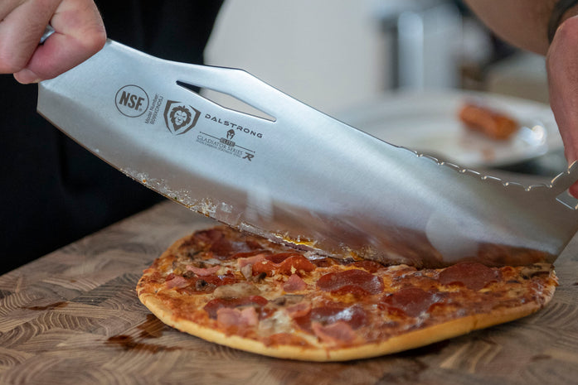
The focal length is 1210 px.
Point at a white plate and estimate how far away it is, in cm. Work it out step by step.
Pixel: (450, 133)
Edge pixels: (337, 116), (561, 140)
Span in pixels = √((561 − 337)² + (140 − 116)²) = 225 px
Actual span ≈ 22.6 cm
Distance from the camera = focal length × actual span / span in pixels = 1210 × 22.6 / 225 = 121.5 cm
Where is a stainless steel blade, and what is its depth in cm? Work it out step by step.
Pixel: (301, 169)
Edge pixels: (42, 93), (565, 245)
Span in pixels = √((565 − 42)² + (245 − 93)²) = 545 px
Actual span ≈ 34.4 cm
Distance from the camera = focal length × actual span / span in pixels = 1210 × 34.4 / 545 = 76.4 cm
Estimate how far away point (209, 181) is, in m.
0.780
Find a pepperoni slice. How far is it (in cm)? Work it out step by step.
Pixel: (331, 315)
Edge pixels: (292, 317), (365, 314)
Span in pixels = √((365 − 292)² + (317 − 314)²) = 73 px
Actual span ≈ 4.2 cm
Distance from the camera = focal length × actual span / span in pixels = 1210 × 4.2 / 73 = 69.6 cm
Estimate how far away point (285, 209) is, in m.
0.770
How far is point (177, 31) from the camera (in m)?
0.955
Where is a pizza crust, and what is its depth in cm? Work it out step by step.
Pixel: (337, 352)
Edge pixels: (150, 311), (541, 308)
Span in pixels = √((541 − 150)² + (311 − 308)²) = 391 px
Actual span ≈ 22.0 cm
Distance from the camera = focal length × actual span / span in pixels = 1210 × 22.0 / 391 = 68.1 cm
